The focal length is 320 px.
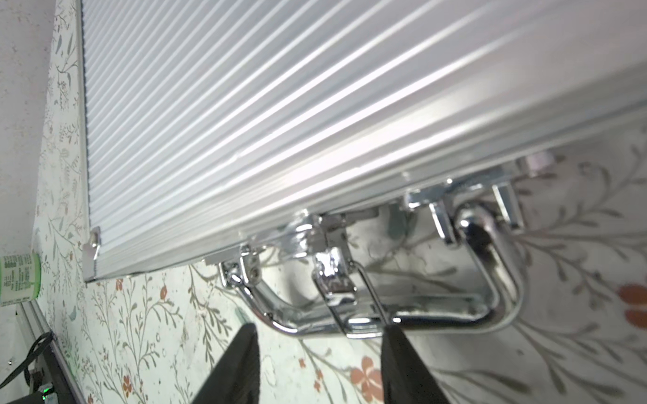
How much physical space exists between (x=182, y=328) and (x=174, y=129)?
6.16 inches

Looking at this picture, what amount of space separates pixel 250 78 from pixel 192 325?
6.85 inches

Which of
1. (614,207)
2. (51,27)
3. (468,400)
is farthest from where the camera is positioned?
(51,27)

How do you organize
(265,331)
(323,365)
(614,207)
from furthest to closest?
(265,331) > (323,365) > (614,207)

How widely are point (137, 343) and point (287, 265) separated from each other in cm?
18.1

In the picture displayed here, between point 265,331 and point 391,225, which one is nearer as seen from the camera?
point 391,225

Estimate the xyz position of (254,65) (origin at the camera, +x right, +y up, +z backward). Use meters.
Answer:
(-0.018, 0.034, -0.080)

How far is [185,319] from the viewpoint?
21.2cm

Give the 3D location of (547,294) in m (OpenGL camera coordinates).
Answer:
(0.062, -0.023, -0.091)

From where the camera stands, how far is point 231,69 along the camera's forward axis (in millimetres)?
85

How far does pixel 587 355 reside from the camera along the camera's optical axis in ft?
0.286

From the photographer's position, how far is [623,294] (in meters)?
0.082

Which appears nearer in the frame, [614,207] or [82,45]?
[614,207]

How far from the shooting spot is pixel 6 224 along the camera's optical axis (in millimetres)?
537

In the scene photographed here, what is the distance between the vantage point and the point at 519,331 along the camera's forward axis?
0.096m

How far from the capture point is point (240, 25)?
8.3cm

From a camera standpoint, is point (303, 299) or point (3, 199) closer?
point (303, 299)

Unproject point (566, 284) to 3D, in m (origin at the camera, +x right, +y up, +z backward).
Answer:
(0.065, -0.020, -0.088)

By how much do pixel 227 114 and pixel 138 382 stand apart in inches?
10.00

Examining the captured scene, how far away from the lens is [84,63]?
0.145 metres

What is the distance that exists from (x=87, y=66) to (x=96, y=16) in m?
0.022

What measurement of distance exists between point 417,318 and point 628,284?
56 millimetres

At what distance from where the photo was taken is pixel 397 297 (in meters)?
0.119
